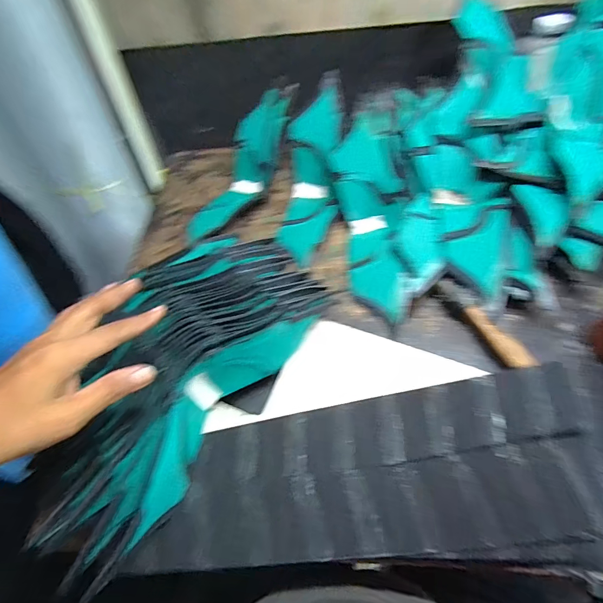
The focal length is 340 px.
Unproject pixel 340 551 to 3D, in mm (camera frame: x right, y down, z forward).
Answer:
(33, 210, 288)

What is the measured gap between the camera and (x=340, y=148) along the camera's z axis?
475 millimetres

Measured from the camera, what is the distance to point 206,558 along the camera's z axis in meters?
0.288

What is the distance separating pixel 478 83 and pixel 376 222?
198 millimetres

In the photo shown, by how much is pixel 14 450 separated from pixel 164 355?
0.125m

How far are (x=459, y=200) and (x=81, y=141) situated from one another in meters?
0.517

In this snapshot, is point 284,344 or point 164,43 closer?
point 284,344

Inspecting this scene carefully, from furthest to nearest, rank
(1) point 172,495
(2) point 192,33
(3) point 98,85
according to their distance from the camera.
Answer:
(2) point 192,33 > (3) point 98,85 > (1) point 172,495

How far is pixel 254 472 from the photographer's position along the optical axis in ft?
1.068

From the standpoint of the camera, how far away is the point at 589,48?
1.393ft

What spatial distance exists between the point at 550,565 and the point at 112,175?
26.81 inches

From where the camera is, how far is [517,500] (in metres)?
0.298

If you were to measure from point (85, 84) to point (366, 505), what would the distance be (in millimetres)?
606

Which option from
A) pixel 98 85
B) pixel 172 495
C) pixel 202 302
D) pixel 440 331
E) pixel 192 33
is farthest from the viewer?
pixel 192 33

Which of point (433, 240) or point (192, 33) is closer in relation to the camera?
point (433, 240)

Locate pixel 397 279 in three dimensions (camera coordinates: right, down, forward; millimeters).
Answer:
(118, -28, 422)

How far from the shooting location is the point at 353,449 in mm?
327

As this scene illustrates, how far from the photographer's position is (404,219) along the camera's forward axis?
44.5 centimetres

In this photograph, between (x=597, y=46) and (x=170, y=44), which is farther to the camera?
(x=170, y=44)

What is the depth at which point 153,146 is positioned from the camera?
0.610 meters

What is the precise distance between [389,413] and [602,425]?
214mm

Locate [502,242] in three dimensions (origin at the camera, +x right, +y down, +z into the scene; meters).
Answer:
(0.236, -0.069, 0.403)

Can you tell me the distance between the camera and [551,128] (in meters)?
0.424
